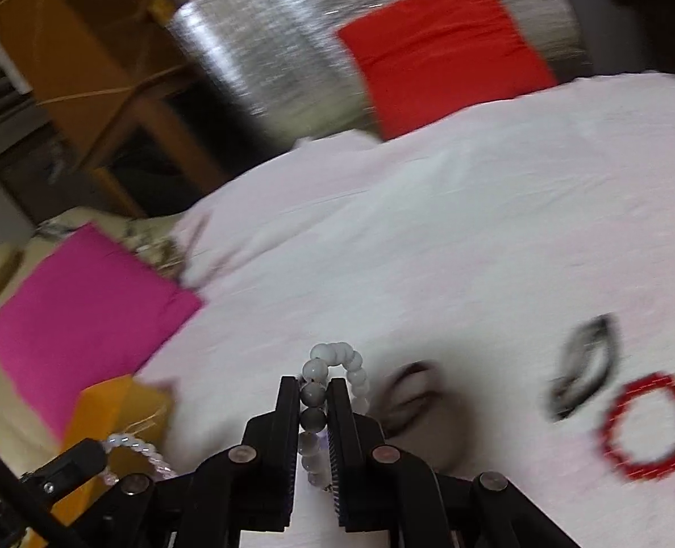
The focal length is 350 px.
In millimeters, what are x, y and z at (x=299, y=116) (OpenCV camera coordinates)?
(-102, -461, 946)

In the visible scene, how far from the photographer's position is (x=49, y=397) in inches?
16.01

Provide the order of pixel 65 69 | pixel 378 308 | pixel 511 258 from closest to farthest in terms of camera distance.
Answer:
pixel 511 258 → pixel 378 308 → pixel 65 69

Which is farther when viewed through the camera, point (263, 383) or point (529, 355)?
point (263, 383)

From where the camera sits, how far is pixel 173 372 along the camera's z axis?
42.6 centimetres

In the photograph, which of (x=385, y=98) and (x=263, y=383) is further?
(x=385, y=98)

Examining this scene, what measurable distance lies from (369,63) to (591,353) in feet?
2.52

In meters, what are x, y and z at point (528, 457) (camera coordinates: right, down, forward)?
(0.106, 0.096, 0.150)

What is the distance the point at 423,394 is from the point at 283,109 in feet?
3.07

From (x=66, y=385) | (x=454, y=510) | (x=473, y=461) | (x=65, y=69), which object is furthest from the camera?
(x=65, y=69)

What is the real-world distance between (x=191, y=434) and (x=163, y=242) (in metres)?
0.41

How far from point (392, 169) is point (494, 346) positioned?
1.186 ft

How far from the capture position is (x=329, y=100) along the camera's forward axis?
895mm

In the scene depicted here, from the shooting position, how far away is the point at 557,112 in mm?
387

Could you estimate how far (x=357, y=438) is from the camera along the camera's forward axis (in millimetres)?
85

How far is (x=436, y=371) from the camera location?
0.745 ft

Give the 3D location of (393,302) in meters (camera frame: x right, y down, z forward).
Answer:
(0.049, 0.024, 0.301)

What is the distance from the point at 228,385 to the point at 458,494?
31.3cm

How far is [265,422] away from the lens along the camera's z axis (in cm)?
9.6

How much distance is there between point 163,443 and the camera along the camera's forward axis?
317mm

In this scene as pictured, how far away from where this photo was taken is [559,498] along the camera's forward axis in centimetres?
12.2

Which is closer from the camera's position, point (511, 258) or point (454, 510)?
point (454, 510)

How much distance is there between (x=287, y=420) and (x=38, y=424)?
2.310ft
